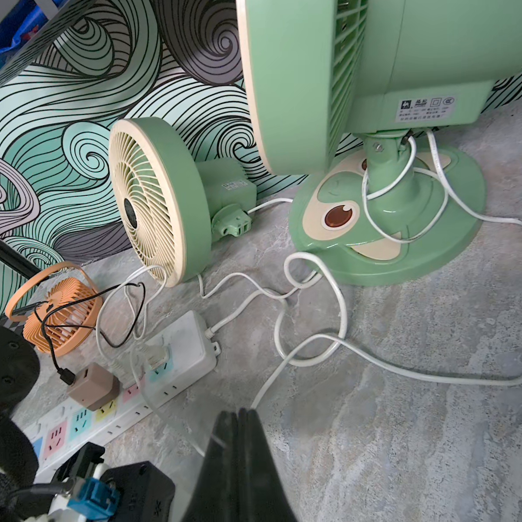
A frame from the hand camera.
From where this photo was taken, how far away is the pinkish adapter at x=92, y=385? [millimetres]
Roughly 347 millimetres from the viewpoint.
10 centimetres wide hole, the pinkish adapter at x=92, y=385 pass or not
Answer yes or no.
Yes.
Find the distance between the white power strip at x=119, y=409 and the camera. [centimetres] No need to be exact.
Somewhere near 36 centimetres.
